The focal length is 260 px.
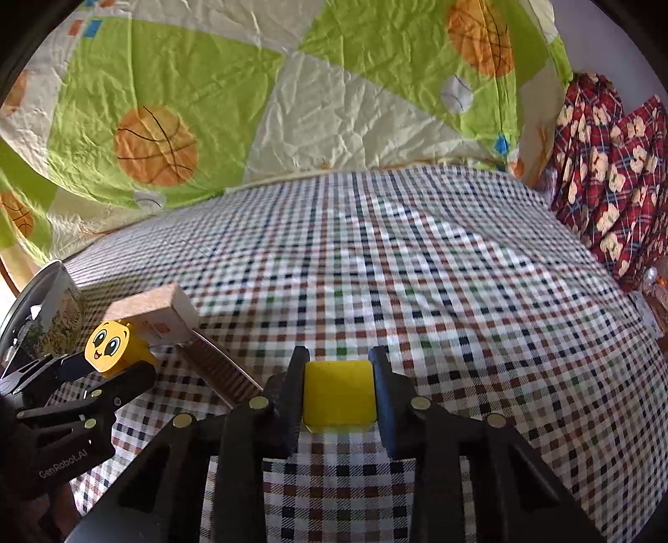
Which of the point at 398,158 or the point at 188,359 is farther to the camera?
the point at 398,158

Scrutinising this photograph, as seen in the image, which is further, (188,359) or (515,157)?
(515,157)

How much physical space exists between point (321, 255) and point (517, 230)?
0.22 m

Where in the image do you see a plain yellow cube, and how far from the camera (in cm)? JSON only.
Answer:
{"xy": [339, 395], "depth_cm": 9.3}

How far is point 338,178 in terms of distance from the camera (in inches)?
14.18

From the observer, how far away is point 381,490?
95 millimetres

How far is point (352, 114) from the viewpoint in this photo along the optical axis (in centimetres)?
31.0

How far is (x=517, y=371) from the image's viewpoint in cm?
12.8

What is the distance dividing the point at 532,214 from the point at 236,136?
17.02 inches

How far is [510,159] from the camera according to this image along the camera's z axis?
0.34 m

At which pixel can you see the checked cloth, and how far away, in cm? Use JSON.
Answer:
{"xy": [418, 272], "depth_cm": 20.5}

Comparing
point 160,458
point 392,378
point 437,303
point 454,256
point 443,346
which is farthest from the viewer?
point 454,256

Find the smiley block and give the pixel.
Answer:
(107, 345)

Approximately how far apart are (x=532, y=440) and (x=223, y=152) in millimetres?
465

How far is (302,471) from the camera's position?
0.10 meters

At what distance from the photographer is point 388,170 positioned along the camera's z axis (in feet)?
1.19

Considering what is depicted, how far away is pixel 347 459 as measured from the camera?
0.358ft

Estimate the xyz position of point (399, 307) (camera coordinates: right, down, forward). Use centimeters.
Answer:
(4.4, 1.4, 17.7)

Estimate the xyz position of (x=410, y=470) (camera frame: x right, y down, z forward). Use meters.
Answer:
(0.037, 0.091, 0.100)

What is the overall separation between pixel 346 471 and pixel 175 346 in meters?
0.15
